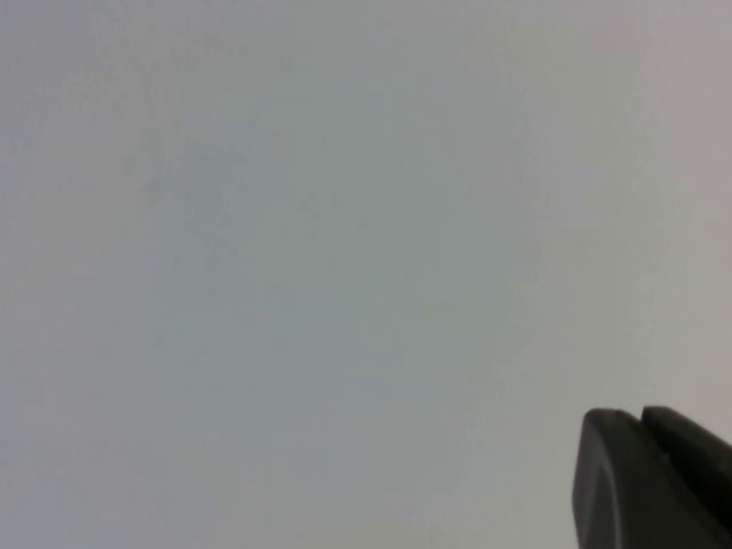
What distance is the surface at (663, 168) from the camera at (cm)? -> 40.7 centimetres.
Tell me the distance from the camera to the surface at (261, 461). Answer in cm. -> 43.1 centimetres.
Depth estimate for the surface at (541, 85), please. Answer in cm. -> 39.9 centimetres.
Find the depth of the surface at (644, 181). Answer in cm. -> 40.8 centimetres.
Where along the depth axis is the surface at (571, 349), counting from the camera (cm)? -> 42.3 centimetres.
Camera-to-surface at (683, 253) range (cm)? -> 41.4 centimetres.
How far off is the surface at (730, 279) from whoever took this picture (cm)? -> 41.6 centimetres.
